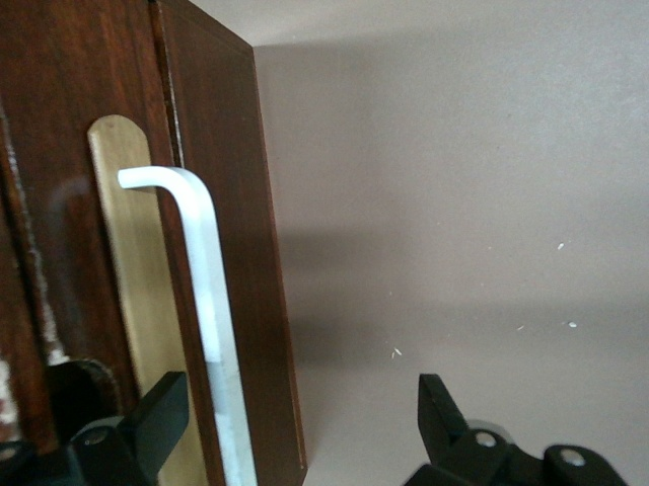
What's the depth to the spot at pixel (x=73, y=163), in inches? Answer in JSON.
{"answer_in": 5.1}
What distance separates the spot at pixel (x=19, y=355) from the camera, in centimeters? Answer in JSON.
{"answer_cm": 11.1}
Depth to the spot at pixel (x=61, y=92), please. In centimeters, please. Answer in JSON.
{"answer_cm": 12.8}
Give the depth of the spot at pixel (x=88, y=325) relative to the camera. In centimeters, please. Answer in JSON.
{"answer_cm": 13.3}
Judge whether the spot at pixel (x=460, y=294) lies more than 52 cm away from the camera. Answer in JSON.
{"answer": false}
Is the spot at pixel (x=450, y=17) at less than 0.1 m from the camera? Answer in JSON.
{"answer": false}
